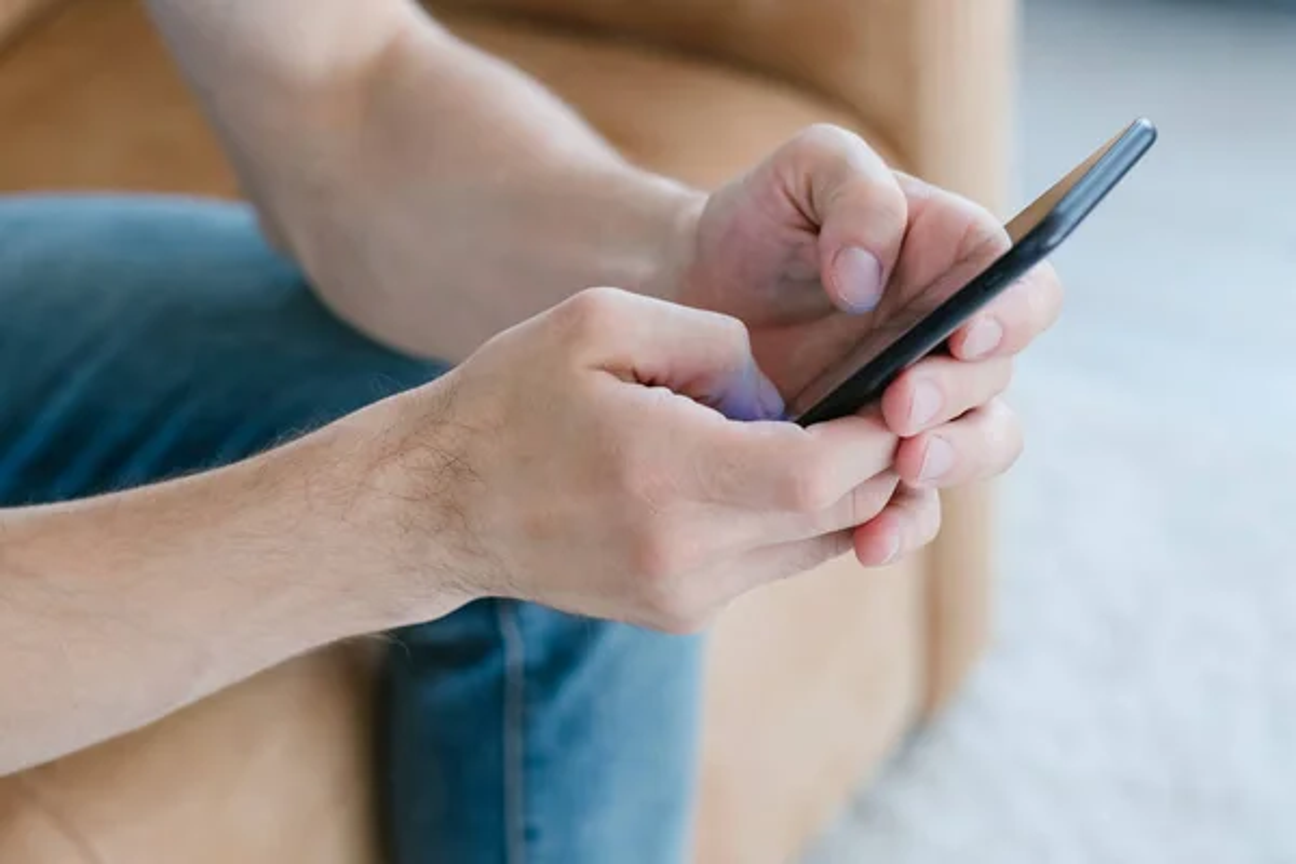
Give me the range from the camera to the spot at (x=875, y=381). ~718 mm
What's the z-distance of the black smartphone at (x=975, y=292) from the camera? ~685 mm
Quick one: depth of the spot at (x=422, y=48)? ~960 mm
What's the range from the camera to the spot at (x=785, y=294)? ~843 mm
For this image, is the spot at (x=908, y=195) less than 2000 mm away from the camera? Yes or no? Yes
